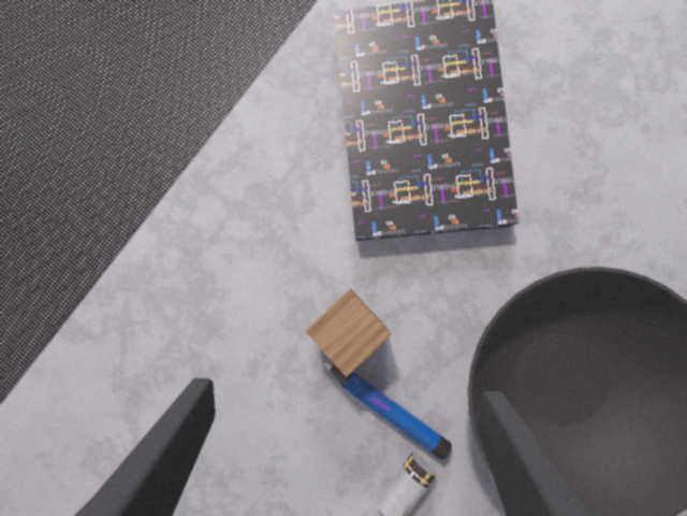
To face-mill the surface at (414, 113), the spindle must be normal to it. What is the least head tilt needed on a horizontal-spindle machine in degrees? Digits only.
90
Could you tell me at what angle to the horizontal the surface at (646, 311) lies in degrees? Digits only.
57
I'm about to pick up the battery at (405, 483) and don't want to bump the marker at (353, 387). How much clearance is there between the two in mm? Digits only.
10
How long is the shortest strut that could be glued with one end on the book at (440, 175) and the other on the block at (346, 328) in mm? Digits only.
43
